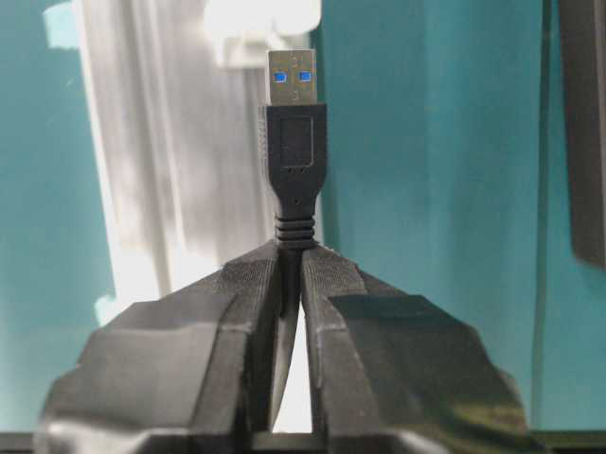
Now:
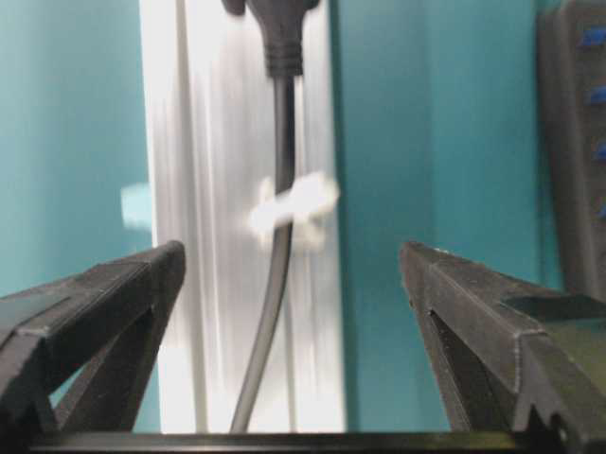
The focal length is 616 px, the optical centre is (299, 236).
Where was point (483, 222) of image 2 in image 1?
[487, 22]
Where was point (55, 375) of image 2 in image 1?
on the gripper
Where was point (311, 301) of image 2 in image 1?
hidden
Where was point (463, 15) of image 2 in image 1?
out of view
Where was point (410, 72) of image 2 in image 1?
out of view
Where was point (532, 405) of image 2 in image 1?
on the gripper
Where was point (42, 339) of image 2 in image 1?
on the gripper
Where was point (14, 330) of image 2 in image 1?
on the gripper
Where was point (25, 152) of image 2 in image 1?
out of view
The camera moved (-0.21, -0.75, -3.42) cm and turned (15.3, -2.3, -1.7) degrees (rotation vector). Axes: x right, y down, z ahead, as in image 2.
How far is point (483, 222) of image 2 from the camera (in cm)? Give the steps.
Same point in image 1: (487, 22)
Lens distortion: small
With the camera's turn undone = (487, 22) rotated by (-15.3, 2.3, 1.7) degrees = (507, 199)
Disparity in x = 507 - 483 = 24 px
Pixels from centre = 507 - 299 = 208 px
Depth = (focal length * move right - pixels from centre * move ahead) / disparity = (616 * (-0.21) - 208 * (-3.42)) / 24 = (-129.36 - (-711.36)) / 24 = 582 / 24 = 24.2 cm
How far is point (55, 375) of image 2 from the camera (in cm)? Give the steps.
Same point in image 1: it moves with the camera, so can't triangulate
Depth by eye: about 8.8 cm
